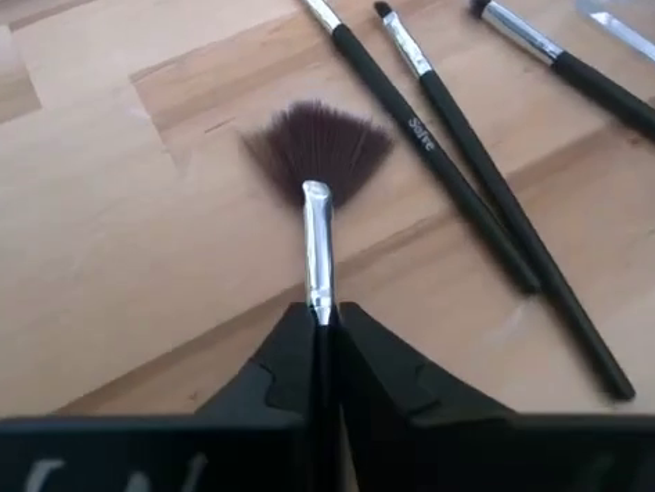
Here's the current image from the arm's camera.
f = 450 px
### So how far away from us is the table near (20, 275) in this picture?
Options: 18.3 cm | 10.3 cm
10.3 cm

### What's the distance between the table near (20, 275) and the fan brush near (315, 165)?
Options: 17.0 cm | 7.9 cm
7.9 cm

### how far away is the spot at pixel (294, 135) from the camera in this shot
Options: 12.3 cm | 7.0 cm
12.3 cm

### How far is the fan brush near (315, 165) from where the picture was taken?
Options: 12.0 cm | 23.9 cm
12.0 cm

